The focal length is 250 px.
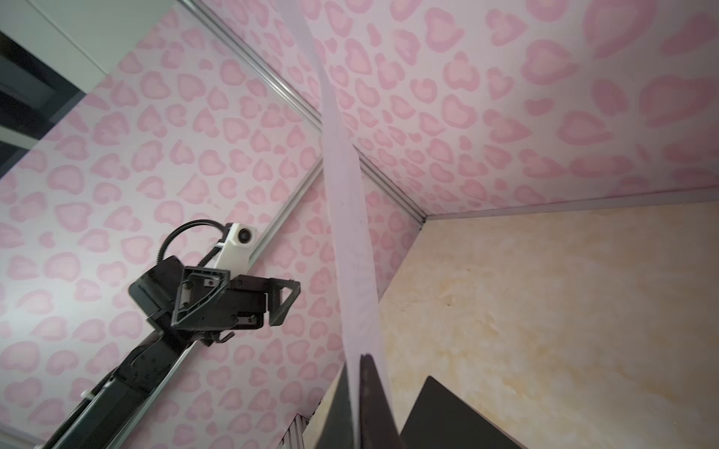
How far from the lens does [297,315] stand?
791mm

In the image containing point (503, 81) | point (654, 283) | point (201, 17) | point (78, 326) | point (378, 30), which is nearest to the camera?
point (654, 283)

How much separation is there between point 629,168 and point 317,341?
0.811 meters

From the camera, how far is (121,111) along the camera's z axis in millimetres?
648

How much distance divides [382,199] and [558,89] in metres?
0.576

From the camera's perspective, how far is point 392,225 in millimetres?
895

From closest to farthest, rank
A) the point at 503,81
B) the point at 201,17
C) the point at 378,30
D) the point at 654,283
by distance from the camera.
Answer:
the point at 654,283
the point at 503,81
the point at 378,30
the point at 201,17

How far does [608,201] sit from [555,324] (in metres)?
0.210

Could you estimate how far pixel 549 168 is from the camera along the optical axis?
0.454 metres

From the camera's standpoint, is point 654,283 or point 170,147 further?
point 170,147

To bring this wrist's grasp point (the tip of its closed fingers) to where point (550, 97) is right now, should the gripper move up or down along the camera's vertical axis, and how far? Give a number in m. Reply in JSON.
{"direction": "up", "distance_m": 0.225}

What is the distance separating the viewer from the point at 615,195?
41.2 centimetres

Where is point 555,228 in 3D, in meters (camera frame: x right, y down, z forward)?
(0.349, 0.004, 0.442)

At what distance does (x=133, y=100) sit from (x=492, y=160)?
0.895 meters

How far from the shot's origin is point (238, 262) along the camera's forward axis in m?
0.379

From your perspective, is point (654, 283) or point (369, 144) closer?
point (654, 283)

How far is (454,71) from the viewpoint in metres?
0.421

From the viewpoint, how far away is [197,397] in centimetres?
70.3

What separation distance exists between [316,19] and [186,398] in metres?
0.947

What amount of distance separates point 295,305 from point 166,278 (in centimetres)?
46.7

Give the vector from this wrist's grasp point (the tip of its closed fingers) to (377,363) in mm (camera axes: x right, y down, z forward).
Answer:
(10, 7, 17)

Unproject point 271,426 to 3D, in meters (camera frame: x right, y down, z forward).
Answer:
(-0.261, 0.572, 0.762)

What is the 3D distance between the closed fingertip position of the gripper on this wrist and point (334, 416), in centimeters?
3.0

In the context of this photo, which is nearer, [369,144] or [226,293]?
[226,293]

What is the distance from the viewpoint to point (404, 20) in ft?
1.332

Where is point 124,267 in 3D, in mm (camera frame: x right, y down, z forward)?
(-603, 100, 648)

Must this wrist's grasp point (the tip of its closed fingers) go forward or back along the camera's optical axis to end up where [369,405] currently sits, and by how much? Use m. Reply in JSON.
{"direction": "back", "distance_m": 0.026}
